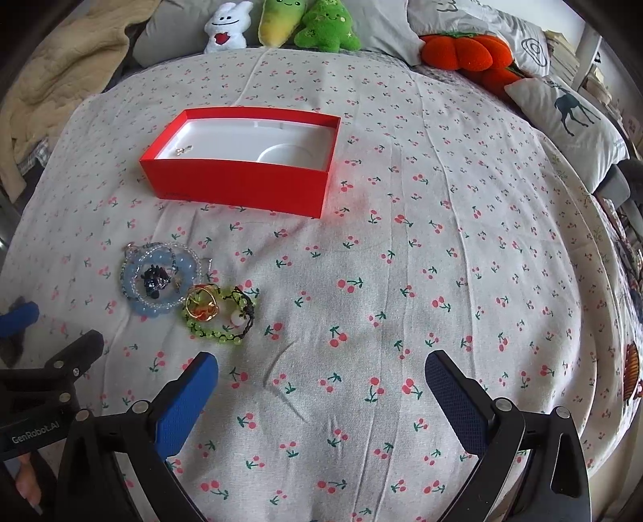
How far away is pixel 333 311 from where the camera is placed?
18.1 cm

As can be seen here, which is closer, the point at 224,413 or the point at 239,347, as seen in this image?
the point at 224,413

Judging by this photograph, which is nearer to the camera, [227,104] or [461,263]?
[461,263]

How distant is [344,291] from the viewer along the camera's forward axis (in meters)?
0.185

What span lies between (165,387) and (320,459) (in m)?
0.110

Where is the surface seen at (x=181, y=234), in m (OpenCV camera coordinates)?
(-0.127, -0.043, 0.195)

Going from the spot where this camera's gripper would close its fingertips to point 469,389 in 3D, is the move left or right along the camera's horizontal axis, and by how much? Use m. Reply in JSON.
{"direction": "right", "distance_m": 0.051}

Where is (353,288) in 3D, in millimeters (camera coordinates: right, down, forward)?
(23, 4, 187)

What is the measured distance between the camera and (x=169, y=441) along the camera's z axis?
0.056 meters

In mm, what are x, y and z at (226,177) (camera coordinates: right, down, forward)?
(-80, -86, 180)

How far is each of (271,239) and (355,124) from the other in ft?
0.672

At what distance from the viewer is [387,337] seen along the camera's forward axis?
17.4 centimetres

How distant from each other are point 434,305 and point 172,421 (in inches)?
7.47

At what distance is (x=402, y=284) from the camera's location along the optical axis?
0.627 feet

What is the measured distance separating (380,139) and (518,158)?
30.0cm

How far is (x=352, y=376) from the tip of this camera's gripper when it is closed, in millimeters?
40

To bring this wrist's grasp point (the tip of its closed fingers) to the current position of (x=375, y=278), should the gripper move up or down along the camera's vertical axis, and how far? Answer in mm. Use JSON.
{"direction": "up", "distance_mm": 40}

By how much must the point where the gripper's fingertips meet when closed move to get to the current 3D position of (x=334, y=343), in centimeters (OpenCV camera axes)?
(0.7, 0.6, 3.9)

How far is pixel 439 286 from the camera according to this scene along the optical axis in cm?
19.5

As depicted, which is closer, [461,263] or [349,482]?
[349,482]

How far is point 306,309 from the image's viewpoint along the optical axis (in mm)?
180

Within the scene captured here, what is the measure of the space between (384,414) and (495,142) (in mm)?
469

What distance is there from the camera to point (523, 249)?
22.7cm

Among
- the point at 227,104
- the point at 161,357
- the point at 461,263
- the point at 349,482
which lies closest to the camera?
the point at 349,482

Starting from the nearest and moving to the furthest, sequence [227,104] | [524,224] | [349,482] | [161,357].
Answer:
[349,482] → [161,357] → [524,224] → [227,104]

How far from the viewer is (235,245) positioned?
19.4cm

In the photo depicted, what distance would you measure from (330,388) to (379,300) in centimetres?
7.5
